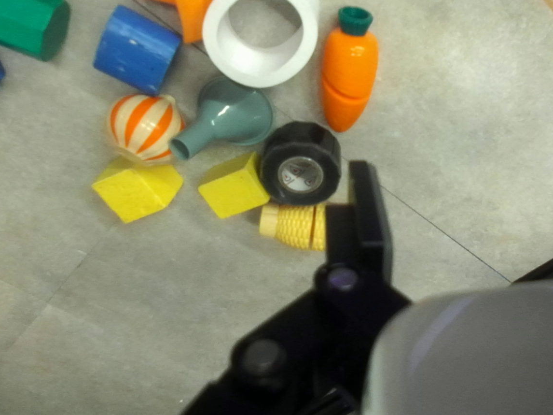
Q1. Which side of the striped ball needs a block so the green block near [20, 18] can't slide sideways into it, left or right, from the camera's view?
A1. left

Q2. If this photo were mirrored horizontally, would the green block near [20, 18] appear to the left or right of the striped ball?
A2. right

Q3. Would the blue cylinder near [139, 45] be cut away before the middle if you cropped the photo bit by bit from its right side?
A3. no

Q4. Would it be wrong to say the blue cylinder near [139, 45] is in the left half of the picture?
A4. no

